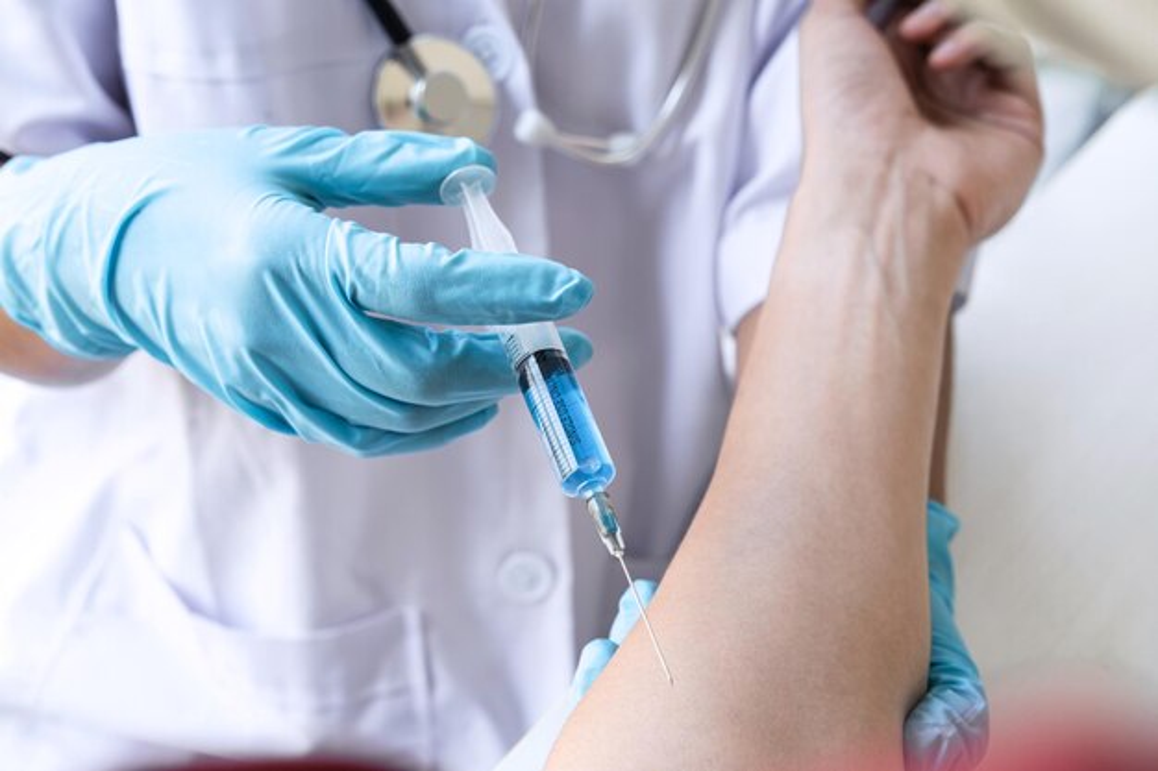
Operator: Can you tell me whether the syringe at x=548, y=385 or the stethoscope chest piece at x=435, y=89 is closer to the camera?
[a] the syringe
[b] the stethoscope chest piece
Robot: [a]
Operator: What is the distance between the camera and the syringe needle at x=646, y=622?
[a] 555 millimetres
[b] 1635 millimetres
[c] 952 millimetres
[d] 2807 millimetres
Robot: [a]
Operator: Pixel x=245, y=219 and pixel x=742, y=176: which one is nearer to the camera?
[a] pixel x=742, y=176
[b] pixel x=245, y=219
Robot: [b]
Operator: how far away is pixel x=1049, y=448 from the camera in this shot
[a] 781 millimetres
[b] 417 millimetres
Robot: [a]
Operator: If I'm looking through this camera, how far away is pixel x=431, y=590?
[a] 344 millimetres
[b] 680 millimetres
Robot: [b]
